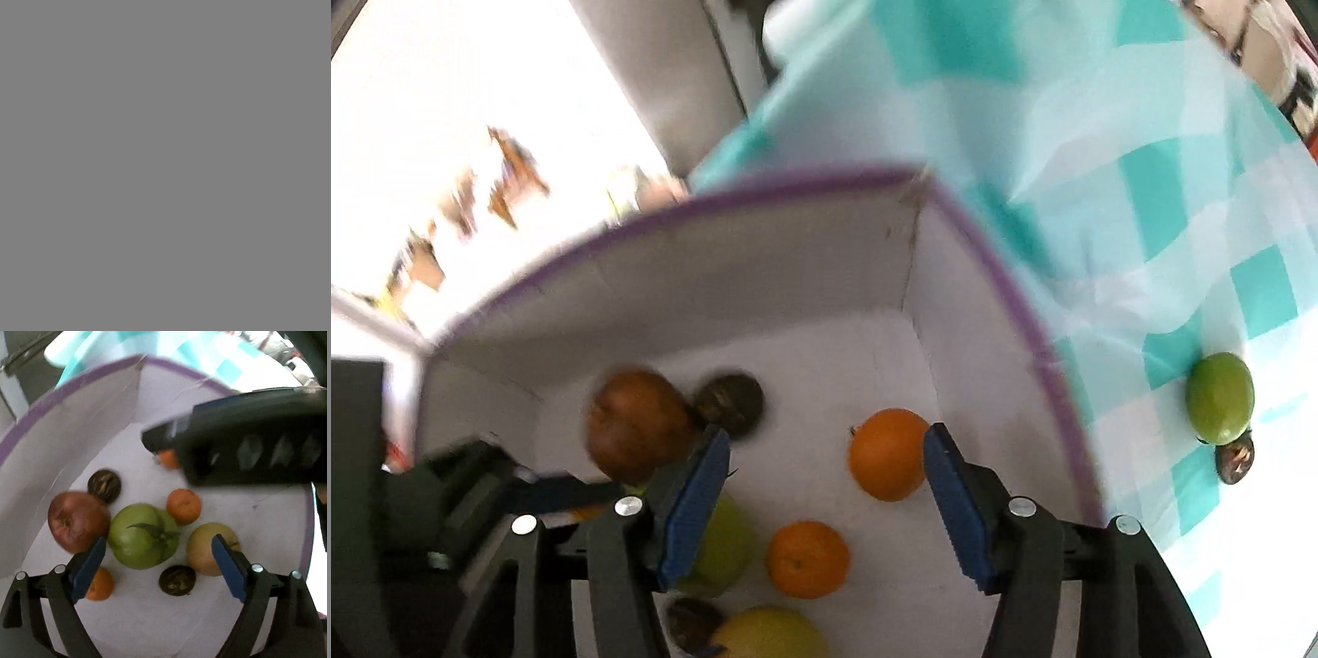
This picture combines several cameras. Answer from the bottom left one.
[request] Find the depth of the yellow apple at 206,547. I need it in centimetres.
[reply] about 14.4 cm
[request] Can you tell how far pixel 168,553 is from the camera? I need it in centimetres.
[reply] about 13.7 cm
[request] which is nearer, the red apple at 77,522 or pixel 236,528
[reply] the red apple at 77,522
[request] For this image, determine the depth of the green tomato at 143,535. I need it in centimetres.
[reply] about 12.1 cm
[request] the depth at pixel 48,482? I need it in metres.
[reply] about 0.134 m
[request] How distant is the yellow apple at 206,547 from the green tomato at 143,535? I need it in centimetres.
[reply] about 6.7 cm
